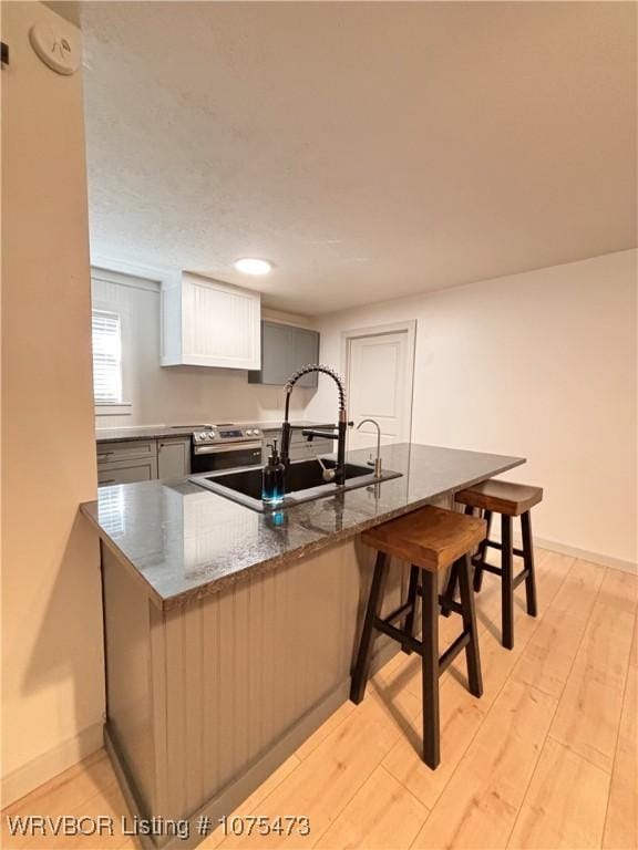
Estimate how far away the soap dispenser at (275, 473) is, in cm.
122.2
